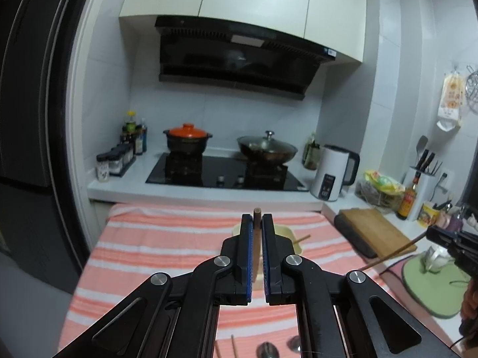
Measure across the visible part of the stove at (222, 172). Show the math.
True size ≈ 75.5 cm
Edges: (153, 167), (296, 178)
Size in pixels = √((296 - 153)² + (178 - 167)²) = 143 px
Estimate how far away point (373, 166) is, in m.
1.029
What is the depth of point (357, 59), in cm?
91.3
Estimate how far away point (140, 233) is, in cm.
55.7
